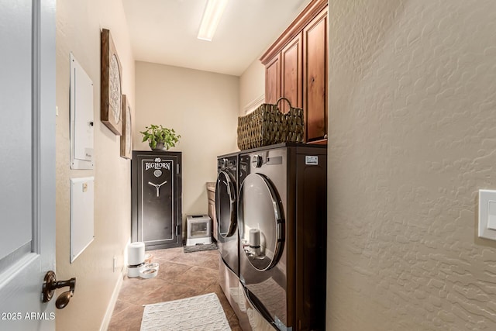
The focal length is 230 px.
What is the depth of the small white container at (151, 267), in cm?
278.3
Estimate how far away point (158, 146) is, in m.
3.70
